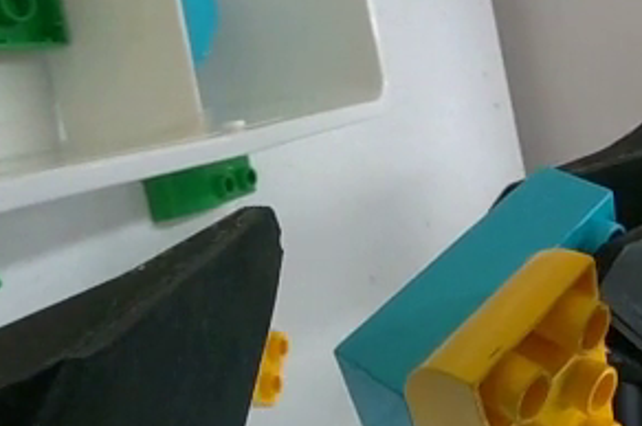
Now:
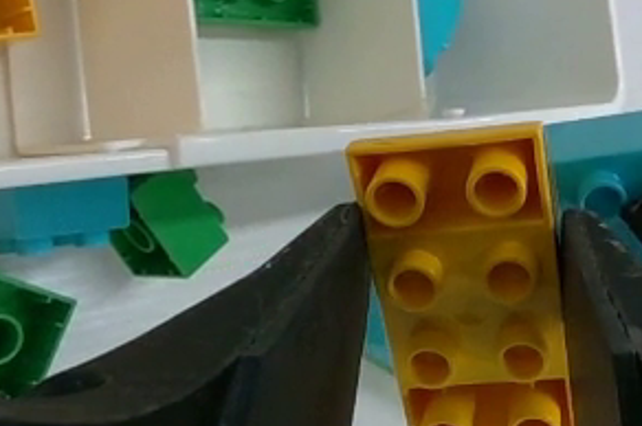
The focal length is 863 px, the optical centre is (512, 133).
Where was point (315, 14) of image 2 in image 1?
[65, 31]
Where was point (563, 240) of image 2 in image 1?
moved
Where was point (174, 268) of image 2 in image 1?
out of view
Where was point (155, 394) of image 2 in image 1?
on the gripper
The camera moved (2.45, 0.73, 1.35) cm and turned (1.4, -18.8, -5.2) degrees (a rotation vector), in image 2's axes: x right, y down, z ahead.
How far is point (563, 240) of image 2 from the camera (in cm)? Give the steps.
Same point in image 1: it moved, so can't triangulate
Estimated depth ≈ 13.8 cm
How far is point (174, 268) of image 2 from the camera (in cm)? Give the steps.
Same point in image 1: out of view, so can't triangulate
Estimated depth ≈ 26.0 cm
